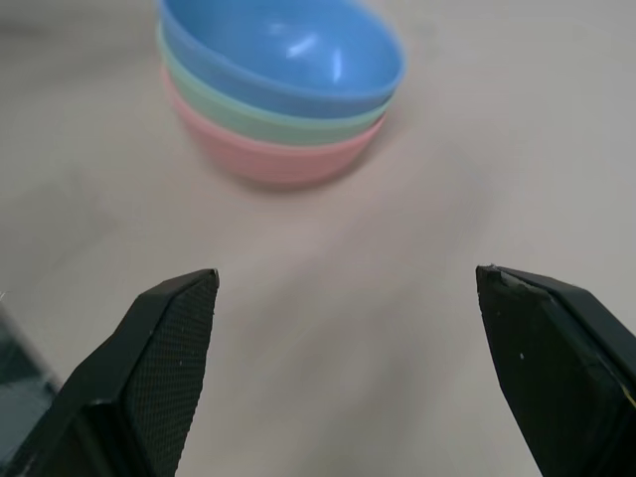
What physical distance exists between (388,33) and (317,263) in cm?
15.9

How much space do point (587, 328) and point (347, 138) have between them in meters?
0.17

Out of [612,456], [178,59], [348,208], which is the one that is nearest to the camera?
[612,456]

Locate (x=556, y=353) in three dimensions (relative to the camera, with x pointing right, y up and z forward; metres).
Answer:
(0.042, -0.020, 0.067)

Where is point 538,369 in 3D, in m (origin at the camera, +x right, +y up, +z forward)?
(0.042, -0.024, 0.072)

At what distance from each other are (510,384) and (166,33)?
201 millimetres

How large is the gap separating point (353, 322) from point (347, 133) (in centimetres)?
10.2

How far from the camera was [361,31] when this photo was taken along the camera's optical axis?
0.860ft

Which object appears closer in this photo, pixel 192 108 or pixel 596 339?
pixel 596 339

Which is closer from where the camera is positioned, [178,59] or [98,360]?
[98,360]

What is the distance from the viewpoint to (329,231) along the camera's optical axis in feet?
0.81

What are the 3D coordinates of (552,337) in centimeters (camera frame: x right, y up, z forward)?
(4.2, -1.7, 6.8)

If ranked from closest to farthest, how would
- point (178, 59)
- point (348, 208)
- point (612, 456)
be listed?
point (612, 456) → point (178, 59) → point (348, 208)

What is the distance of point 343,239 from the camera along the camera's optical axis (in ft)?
0.80

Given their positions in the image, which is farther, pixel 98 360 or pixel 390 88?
pixel 390 88

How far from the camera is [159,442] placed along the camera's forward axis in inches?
2.56

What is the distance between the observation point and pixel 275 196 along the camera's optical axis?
0.832ft

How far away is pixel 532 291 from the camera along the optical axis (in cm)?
7.5

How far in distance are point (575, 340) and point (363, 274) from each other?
16.9cm

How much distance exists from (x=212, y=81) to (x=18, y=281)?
143mm

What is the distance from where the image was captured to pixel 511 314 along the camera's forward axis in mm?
82

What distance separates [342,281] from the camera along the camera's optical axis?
227 millimetres

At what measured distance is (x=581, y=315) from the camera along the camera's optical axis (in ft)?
0.22
